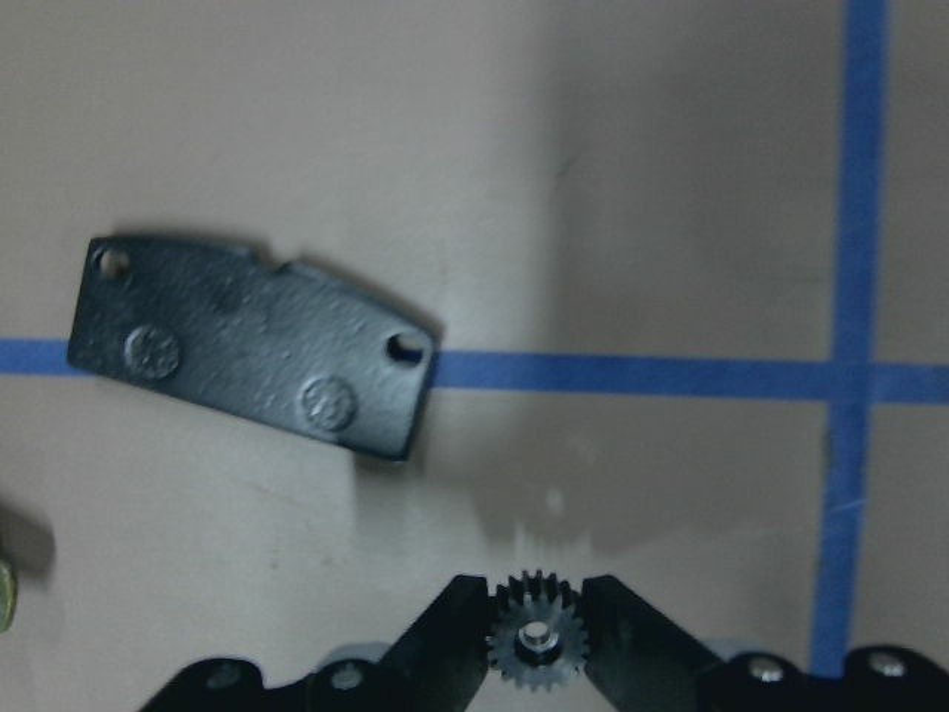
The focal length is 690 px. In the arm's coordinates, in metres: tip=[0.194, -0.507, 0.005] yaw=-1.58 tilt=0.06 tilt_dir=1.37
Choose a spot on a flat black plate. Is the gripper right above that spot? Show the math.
Flat black plate: at (254, 349)
Going straight down, the gripper lands at: (530, 564)
Gap right in the image: about -0.067 m
Gap up in the image: about 0.060 m
Image right, in the arm's axes = (cos(yaw), sin(yaw)) = (cos(-1.58), sin(-1.58)) = (-0.009, -1.000)
Image up, in the arm's axes = (-sin(yaw), cos(yaw)) = (1.000, -0.009)
Move = gap right * image right + gap up * image up = -0.067 * (-0.009, -1.000) + 0.060 * (1.000, -0.009) = (0.061, 0.066) m
Target = tip + move = (0.194, -0.507) + (0.061, 0.066) = (0.255, -0.441) m
Length of the move = sqrt(0.061^2 + 0.066^2) = 0.090 m
Lined up (within 0.02 m)? 0.090 >= 0.02, so no
